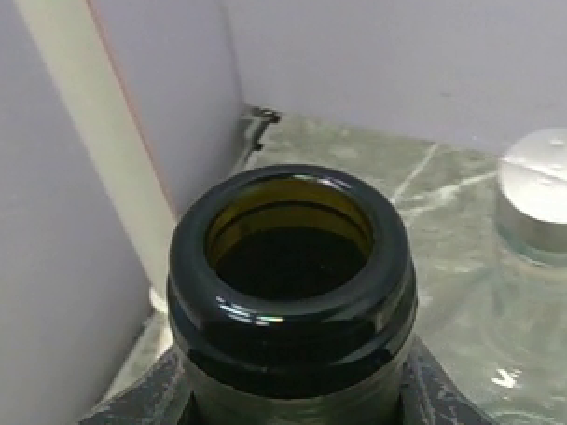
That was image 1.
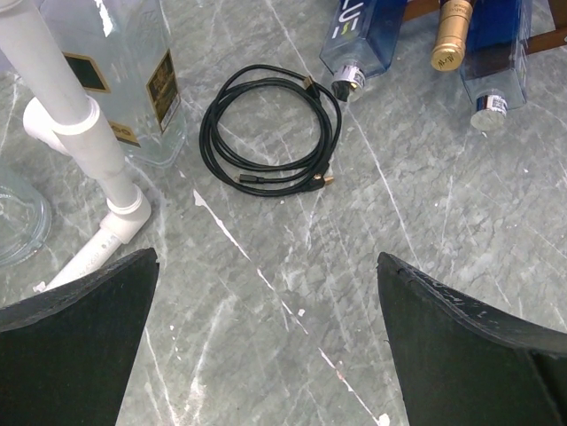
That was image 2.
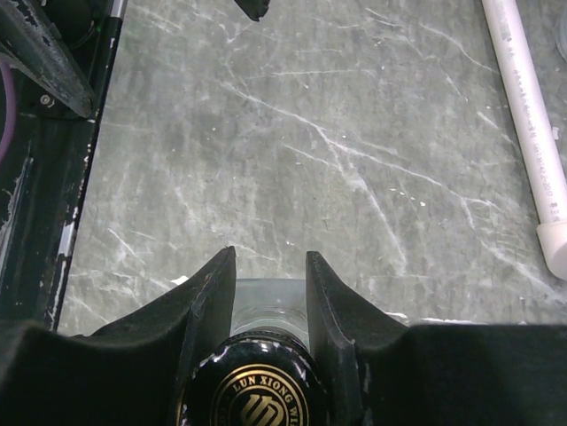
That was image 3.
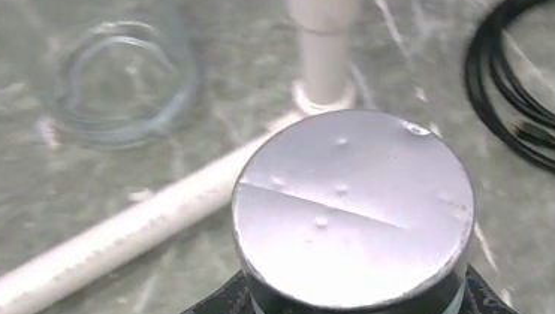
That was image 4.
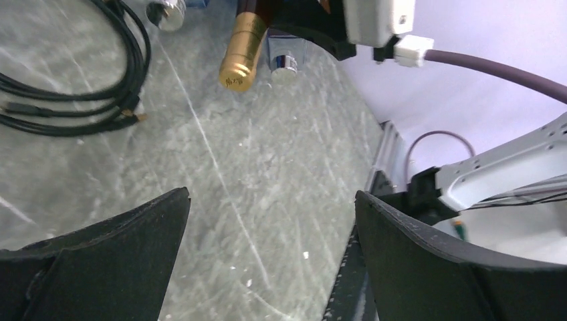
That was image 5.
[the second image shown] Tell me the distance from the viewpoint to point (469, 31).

45.2 cm

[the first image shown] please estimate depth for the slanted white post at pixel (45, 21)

29.4 cm

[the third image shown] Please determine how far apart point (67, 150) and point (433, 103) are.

36.2 cm

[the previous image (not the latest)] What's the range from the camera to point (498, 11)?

42.1 cm

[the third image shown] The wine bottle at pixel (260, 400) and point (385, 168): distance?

30.7 cm

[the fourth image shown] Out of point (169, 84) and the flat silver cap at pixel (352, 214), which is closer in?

the flat silver cap at pixel (352, 214)

